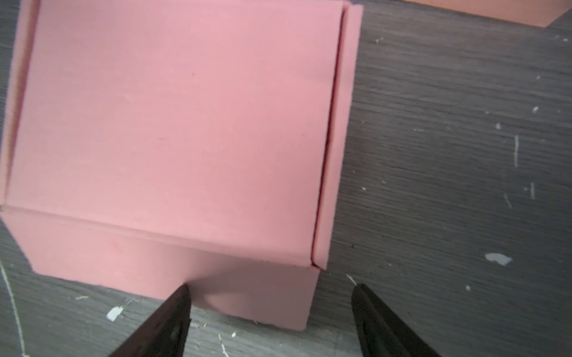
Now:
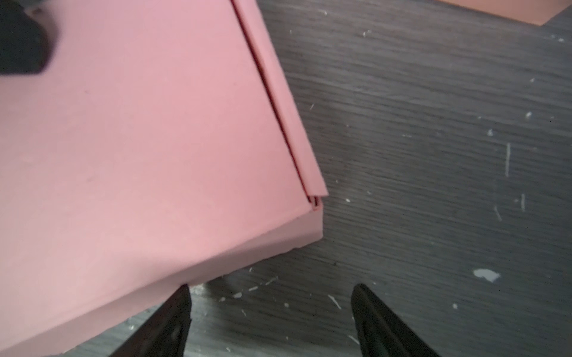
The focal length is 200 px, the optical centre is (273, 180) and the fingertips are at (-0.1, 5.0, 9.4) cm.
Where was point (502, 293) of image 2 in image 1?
[514, 276]
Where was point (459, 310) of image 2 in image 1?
[472, 291]
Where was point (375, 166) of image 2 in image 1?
[389, 157]
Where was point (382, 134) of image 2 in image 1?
[395, 129]
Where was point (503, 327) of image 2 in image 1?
[516, 309]
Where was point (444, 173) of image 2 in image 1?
[455, 163]
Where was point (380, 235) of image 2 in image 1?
[394, 220]
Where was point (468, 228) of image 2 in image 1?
[479, 215]
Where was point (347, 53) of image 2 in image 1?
[362, 58]
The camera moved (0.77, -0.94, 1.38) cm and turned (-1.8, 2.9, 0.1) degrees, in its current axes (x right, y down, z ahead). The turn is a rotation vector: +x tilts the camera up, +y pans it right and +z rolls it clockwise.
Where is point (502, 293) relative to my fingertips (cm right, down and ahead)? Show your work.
Same point in image 1: (514, 276)
Lens distortion: small
Without the rotation = (514, 276) rotated by (1.8, -2.9, -0.1) degrees = (488, 263)
Shift in y = 263 - 293 = -30 px
Pixels from centre = 263 - 180 = 83 px
Depth = (focal length * move down - pixels from centre * move ahead) / shift = (200 * (-0.94) - 83 * 1.38) / (-30) = (-188 - 114.54) / (-30) = -302.54 / (-30) = 10.1 cm
Right of the camera ≈ 11.6 cm
Down from the camera ≈ 5.3 cm
Offset = (right, down, depth) - fingertips = (11.6, 5.3, 10.1) - (-0.1, 5.0, 9.4) = (11.7, 0.3, 0.7) cm
Is that point where the fingertips would close? no
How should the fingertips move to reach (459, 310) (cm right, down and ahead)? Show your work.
Same point in image 1: (472, 291)
Lens distortion: small
Without the rotation = (472, 291) rotated by (1.8, -2.9, -0.1) degrees = (450, 278)
Shift in y = 278 - 310 = -32 px
Pixels from centre = 278 - 180 = 98 px
Depth = (focal length * move down - pixels from centre * move ahead) / shift = (200 * (-0.94) - 98 * 1.38) / (-32) = (-188 - 135.24) / (-32) = -323.24 / (-32) = 10.1 cm
Right of the camera ≈ 9.4 cm
Down from the camera ≈ 6.1 cm
Offset = (right, down, depth) - fingertips = (9.4, 6.1, 10.1) - (-0.1, 5.0, 9.4) = (9.5, 1.1, 0.7) cm
Is that point where the fingertips would close? no
